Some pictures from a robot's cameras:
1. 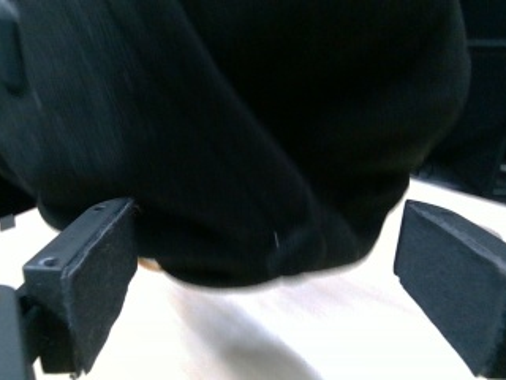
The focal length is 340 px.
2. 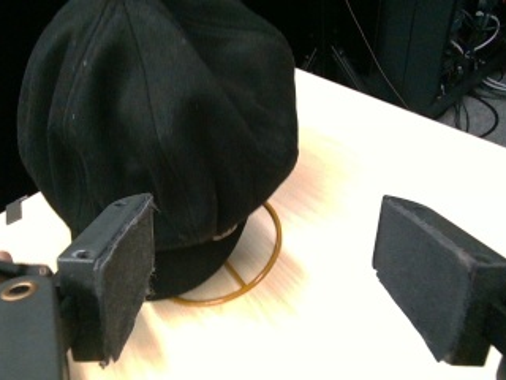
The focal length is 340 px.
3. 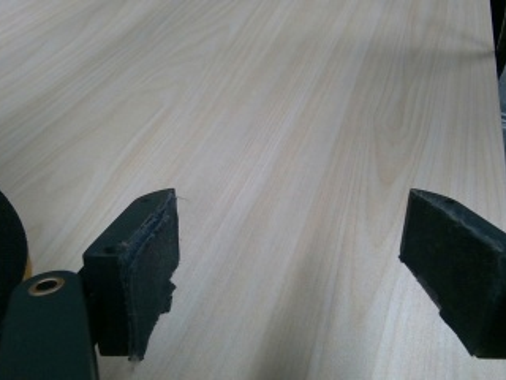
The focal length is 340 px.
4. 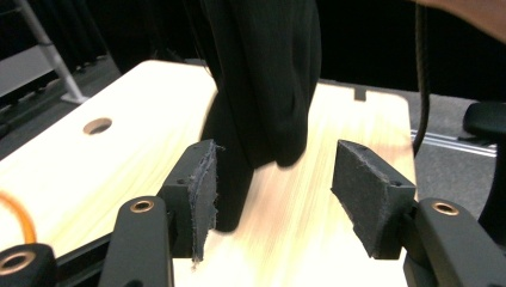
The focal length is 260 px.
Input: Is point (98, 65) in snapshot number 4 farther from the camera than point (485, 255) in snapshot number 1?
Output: yes
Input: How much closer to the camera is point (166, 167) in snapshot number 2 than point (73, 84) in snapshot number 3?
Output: 6.6 cm
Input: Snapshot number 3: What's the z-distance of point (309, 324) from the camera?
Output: 15.1 cm
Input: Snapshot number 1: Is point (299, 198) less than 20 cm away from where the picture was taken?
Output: yes
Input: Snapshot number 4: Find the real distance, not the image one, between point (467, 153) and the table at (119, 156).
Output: 152.7 cm
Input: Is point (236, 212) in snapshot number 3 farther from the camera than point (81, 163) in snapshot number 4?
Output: no
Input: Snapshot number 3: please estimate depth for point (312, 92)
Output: 25.8 cm
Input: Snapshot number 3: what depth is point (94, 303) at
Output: 7.0 cm
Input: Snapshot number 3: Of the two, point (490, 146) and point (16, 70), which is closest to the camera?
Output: point (490, 146)
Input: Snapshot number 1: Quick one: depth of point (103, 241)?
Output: 7.3 cm
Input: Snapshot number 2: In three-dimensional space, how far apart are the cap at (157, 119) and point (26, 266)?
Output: 16.9 cm
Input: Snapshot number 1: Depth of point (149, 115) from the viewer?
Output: 10.0 cm
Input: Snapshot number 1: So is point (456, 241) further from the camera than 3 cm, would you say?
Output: yes
